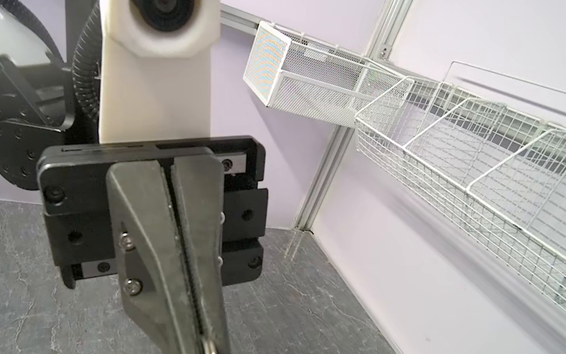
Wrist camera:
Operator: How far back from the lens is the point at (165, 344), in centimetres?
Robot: 11
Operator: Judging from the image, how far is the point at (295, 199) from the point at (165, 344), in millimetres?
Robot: 799
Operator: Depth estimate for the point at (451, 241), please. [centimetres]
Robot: 63
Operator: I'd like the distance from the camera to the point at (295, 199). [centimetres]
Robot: 91
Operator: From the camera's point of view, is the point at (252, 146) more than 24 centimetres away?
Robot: no
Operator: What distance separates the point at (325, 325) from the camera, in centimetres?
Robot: 61
